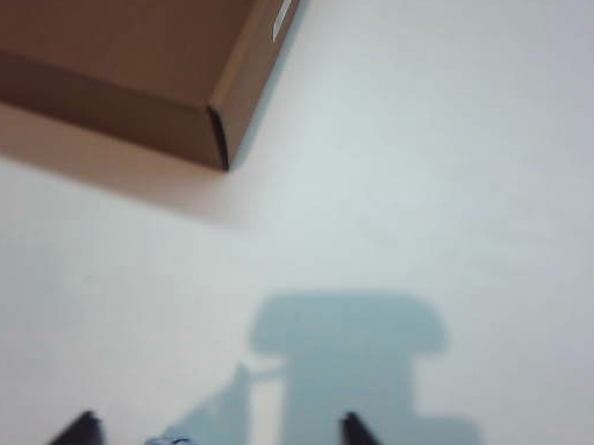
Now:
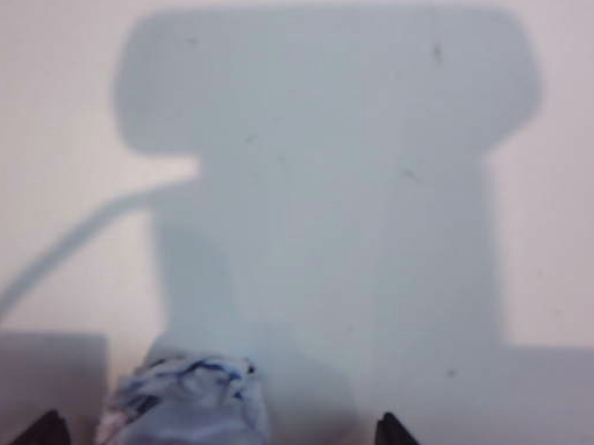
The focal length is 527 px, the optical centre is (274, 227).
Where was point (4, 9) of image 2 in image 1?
[123, 280]
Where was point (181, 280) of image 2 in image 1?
[177, 406]
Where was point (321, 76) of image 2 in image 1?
[250, 319]
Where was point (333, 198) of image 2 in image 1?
[250, 372]
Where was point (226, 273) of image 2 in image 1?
[198, 404]
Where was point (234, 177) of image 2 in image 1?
[208, 359]
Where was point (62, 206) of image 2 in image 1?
[129, 365]
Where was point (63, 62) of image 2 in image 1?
[143, 303]
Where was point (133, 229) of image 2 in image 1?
[159, 379]
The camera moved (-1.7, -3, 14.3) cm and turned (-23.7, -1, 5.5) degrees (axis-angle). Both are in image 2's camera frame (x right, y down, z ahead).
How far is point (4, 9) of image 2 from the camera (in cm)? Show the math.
In image 1: (123, 280)
Lens distortion: small
With the camera's turn undone = (123, 280) rotated by (23.7, 1, -5.5) degrees = (122, 72)
Disparity in x = 122 − 4 = 118 px
Pixels from centre = 122 − 274 = -152 px
Depth = (focal length × move right − pixels from centre × move ahead) ÷ disparity = (527 × (-1.7) − (-152) × 14.3) ÷ 118 = (-895.9 − (-2173.6)) ÷ 118 = 1277.7 ÷ 118 = 10.8 cm
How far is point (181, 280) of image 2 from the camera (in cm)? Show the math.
In image 1: (177, 406)
Lens distortion: small
With the camera's turn undone = (177, 406) rotated by (23.7, 1, -5.5) degrees = (198, 189)
Disparity in y = 189 − 280 = -91 px
Pixels from centre = 189 − 227 = -38 px
Depth = (focal length × move down − pixels from centre × move ahead) ÷ disparity = (527 × (-3) − (-38) × 14.3) ÷ (-91) = (-1581 − (-543.4)) ÷ (-91) = -1037.6 ÷ (-91) = 11.4 cm
